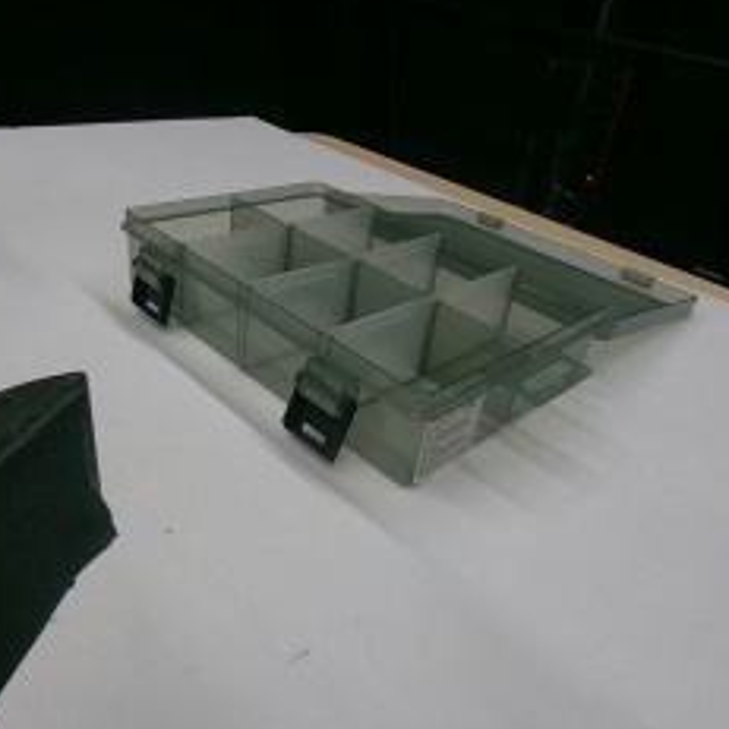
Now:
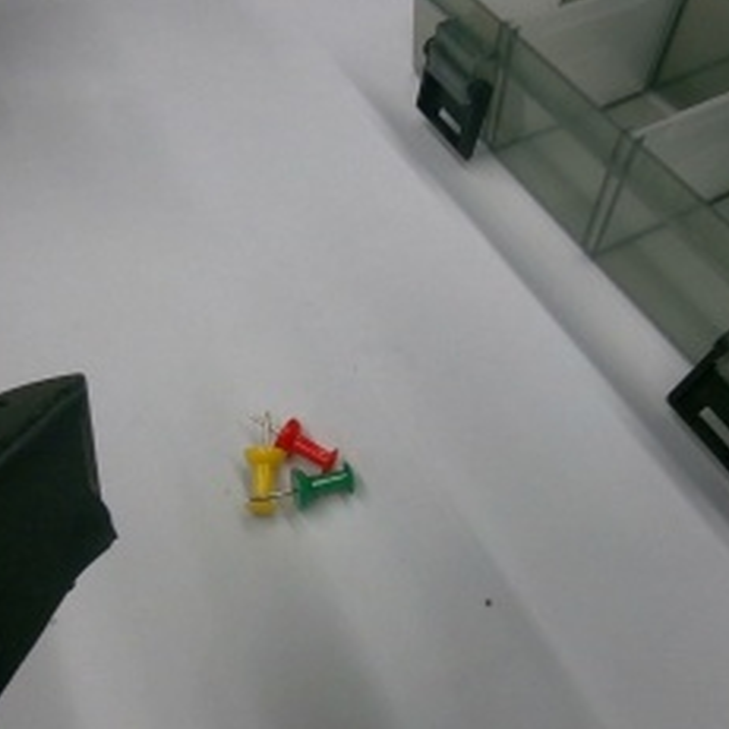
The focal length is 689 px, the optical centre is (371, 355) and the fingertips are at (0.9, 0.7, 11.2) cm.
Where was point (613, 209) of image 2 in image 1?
[247, 331]
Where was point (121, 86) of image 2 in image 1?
out of view
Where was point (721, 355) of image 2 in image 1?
[300, 385]
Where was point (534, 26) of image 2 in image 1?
[196, 243]
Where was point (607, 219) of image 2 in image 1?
[246, 340]
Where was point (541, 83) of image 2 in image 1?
[202, 271]
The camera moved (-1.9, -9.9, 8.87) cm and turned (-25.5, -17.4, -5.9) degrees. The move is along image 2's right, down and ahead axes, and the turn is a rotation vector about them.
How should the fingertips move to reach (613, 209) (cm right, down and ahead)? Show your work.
In image 1: (247, 331)
Lens distortion: small
Without the rotation = (247, 331) rotated by (25.5, 17.4, 5.9) degrees = (480, -7)
Parallax in y = -7 − 209 = -216 px
Pixels from centre = -7 − 355 = -362 px
Depth = (focal length × move down − pixels from centre × move ahead) ÷ parallax = (689 × (-9.9) − (-362) × 8.87) ÷ (-216) = (-6821.1 − (-3210.94)) ÷ (-216) = -3610.16 ÷ (-216) = 16.7 cm
Right of the camera = (x − centre x) × depth ÷ focal length = (613 − 371) × 16.7 ÷ 689 = 5.9 cm
Down from the camera = (y − centre y) × depth ÷ focal length = (209 − 355) × 16.7 ÷ 689 = -3.5 cm
From the fingertips = (right, down, depth) − fingertips = (5.9, -3.5, 16.7) − (0.9, 0.7, 11.2) = (5.0, -4.2, 5.5) cm
Between the fingers? no
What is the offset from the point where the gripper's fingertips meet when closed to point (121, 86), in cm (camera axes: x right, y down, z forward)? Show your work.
In image 1: out of view, so can't triangulate
Estimated depth ≈ 23.2 cm
Right of the camera = (x − centre x) × depth ÷ focal length = (121 − 371) × 23.2 ÷ 689 = -8.4 cm
Down from the camera = (y − centre y) × depth ÷ focal length = (86 − 355) × 23.2 ÷ 689 = -9.1 cm
From the fingertips = (right, down, depth) − fingertips = (-8.4, -9.1, 23.2) − (0.9, 0.7, 11.2) = (-9.3, -9.8, 12.0) cm
Between the fingers? no
